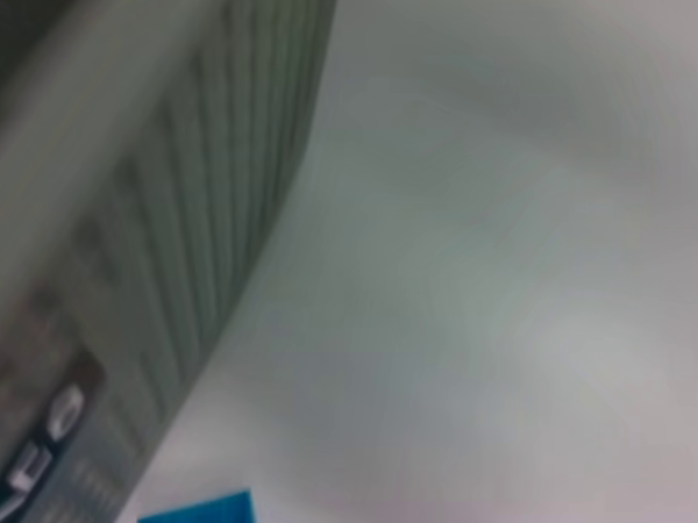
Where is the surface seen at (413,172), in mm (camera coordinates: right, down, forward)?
(24, -34, 268)

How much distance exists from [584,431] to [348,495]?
82 mm

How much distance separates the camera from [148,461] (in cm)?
20.3

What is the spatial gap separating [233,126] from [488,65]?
7.17 inches

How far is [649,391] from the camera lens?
24.7cm

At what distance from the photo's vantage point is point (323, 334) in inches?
9.33

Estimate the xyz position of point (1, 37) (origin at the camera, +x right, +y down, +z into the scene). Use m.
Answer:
(-0.127, -0.082, 0.260)

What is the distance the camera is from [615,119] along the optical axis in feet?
0.958

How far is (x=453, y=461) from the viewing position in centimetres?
22.7

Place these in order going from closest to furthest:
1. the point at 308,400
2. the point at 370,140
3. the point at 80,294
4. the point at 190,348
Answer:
1. the point at 80,294
2. the point at 190,348
3. the point at 308,400
4. the point at 370,140

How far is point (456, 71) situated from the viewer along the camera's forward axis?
11.40 inches

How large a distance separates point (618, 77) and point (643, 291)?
0.096 m

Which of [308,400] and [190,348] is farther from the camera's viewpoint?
[308,400]

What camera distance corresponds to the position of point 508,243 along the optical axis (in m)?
0.262

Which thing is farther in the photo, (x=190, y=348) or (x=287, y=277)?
(x=287, y=277)

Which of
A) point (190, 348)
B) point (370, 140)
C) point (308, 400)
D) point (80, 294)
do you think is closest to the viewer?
point (80, 294)

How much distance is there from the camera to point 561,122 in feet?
0.943

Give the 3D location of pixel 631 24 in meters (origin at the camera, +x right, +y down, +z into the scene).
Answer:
(0.123, -0.103, 0.314)

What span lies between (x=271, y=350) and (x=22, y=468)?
12.6 centimetres

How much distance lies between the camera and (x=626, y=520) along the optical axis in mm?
228

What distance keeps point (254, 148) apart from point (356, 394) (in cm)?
9.9

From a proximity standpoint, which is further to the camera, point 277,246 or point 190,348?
point 277,246
